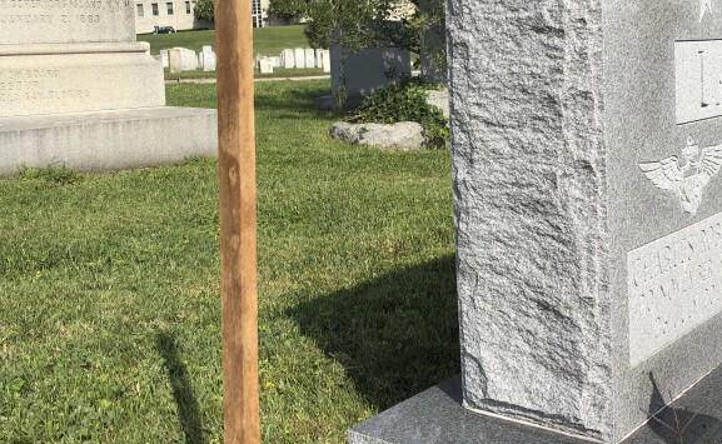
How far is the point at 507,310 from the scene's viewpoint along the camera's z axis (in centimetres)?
249

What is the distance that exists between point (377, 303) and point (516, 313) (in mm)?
2170

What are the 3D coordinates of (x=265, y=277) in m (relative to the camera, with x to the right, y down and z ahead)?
(-0.51, 0.29, 5.10)

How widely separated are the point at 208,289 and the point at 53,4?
17.8ft

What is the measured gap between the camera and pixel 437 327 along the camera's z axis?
4.28 meters

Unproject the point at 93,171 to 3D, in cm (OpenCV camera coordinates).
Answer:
(-247, -46, 875)

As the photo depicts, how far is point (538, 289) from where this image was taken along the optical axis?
2.42 meters

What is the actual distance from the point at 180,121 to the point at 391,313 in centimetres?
533

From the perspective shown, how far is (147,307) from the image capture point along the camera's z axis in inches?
177

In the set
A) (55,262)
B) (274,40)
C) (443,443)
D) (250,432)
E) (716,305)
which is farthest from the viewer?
(274,40)

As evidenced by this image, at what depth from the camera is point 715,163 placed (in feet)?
9.66

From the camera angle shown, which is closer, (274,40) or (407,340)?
(407,340)

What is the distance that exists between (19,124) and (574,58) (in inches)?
286

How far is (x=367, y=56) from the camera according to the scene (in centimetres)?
1537

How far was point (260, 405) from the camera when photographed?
3.35 meters

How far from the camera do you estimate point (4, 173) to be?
27.0 ft

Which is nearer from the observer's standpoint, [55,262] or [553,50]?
[553,50]

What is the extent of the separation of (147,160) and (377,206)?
9.82 ft

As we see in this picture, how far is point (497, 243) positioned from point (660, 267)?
488 mm

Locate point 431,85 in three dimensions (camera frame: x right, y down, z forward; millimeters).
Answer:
(849, -1657, 11657)

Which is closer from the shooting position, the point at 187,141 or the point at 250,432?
the point at 250,432

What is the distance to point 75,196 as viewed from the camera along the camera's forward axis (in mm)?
7419

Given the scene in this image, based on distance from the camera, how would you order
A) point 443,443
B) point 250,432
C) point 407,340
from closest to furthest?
point 250,432 → point 443,443 → point 407,340
